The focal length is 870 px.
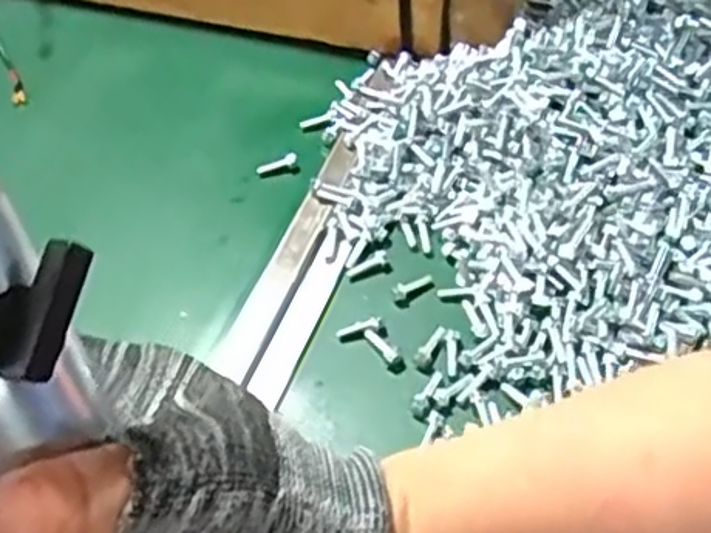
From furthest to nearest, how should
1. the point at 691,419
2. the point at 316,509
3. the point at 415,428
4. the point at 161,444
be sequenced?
the point at 415,428 → the point at 691,419 → the point at 316,509 → the point at 161,444

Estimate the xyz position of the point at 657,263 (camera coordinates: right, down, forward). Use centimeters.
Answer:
(16.5, -0.2, 46.9)

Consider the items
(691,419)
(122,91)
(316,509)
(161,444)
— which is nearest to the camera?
(161,444)

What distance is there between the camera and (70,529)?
18.6 cm

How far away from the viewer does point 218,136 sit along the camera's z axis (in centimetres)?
56.4

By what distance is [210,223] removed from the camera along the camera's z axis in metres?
0.529

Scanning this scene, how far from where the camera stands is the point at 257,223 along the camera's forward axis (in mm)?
533

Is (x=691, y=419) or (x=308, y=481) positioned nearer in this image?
(x=308, y=481)

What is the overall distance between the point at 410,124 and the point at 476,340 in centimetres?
15.1

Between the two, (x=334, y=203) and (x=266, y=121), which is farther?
(x=266, y=121)

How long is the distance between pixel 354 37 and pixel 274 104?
2.96 inches

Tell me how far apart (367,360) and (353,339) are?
0.015 m

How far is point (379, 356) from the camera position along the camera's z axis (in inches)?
18.19

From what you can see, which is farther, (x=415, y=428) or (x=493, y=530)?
(x=415, y=428)

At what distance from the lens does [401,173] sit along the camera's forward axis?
0.526 metres

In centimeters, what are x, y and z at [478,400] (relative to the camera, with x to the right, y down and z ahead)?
(6.1, 6.6, 43.3)

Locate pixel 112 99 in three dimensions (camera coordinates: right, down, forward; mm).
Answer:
(-158, -109, 573)

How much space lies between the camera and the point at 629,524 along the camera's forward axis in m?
0.249

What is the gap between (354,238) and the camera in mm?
508

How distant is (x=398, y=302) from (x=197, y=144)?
0.175 m

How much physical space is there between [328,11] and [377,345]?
255 millimetres

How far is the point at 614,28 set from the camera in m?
0.551

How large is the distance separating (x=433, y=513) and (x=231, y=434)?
66 millimetres
